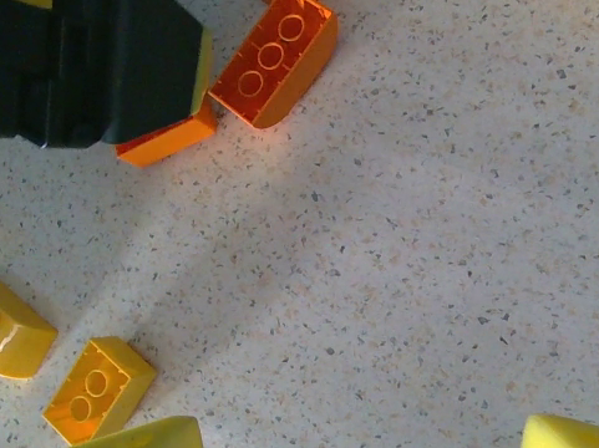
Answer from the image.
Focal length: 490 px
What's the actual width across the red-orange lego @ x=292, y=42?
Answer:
Maybe 36 mm.
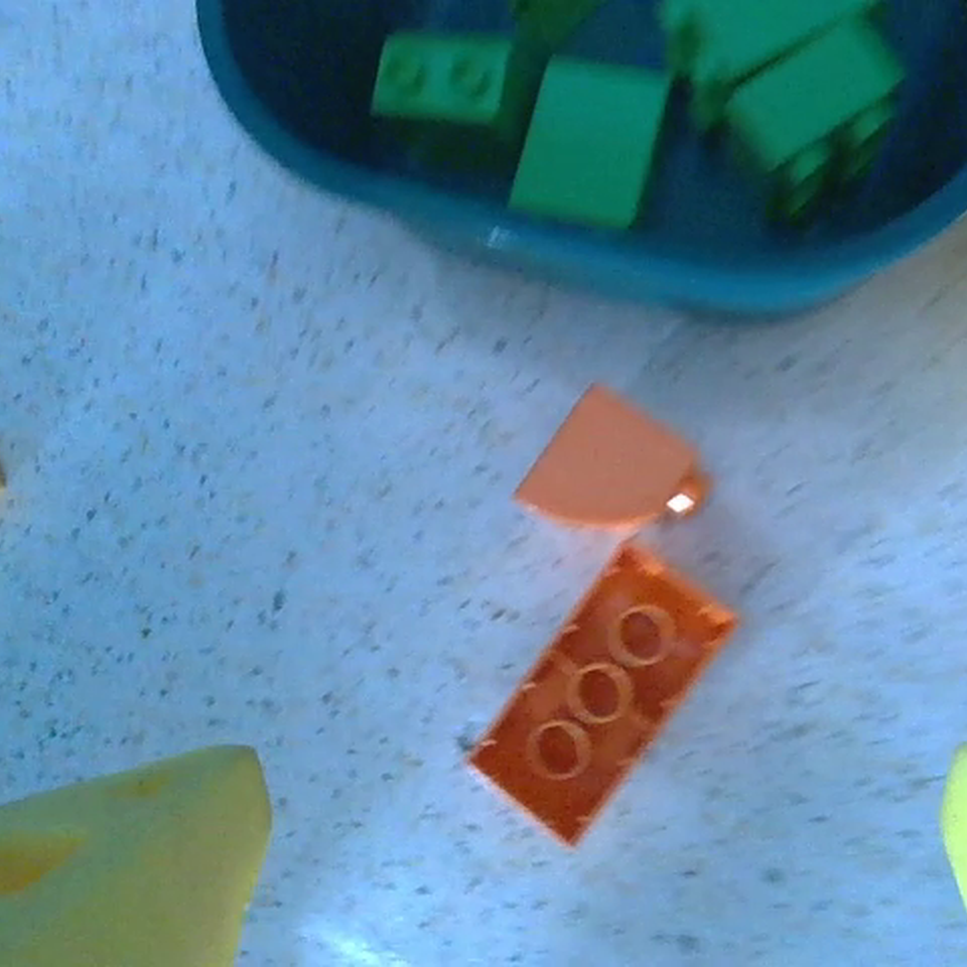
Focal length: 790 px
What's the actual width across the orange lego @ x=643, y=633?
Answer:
Maybe 31 mm.
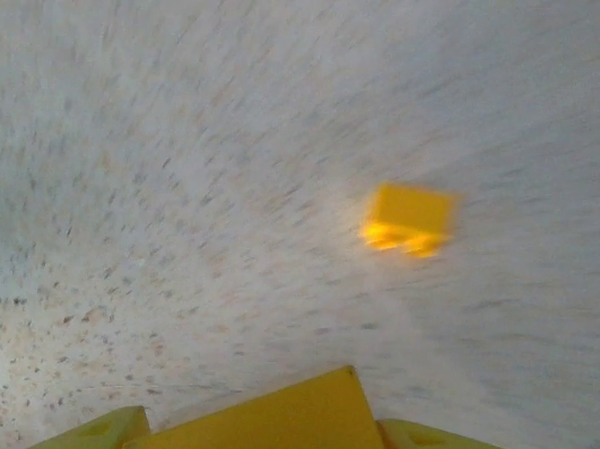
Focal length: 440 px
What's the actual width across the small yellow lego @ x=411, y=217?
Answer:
Maybe 32 mm.
